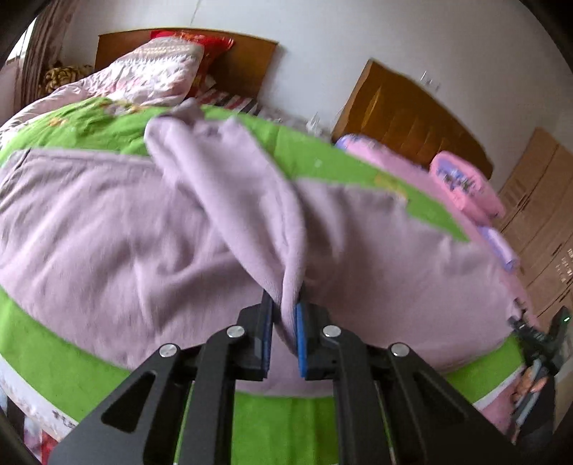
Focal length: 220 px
| farthest of the spot at pixel column 246, row 346 and the spot at pixel column 281, row 57 | the spot at pixel column 281, row 57 |
| range to the spot at pixel column 215, row 150 | 26.3 cm |
| measured depth of the spot at pixel column 351, row 146 | 121.5 cm |
| 3D distance between the spot at pixel column 281, row 57 and the spot at pixel column 351, row 146 | 78.5 cm |
| depth at the spot at pixel column 267, row 401 | 12.2 cm |
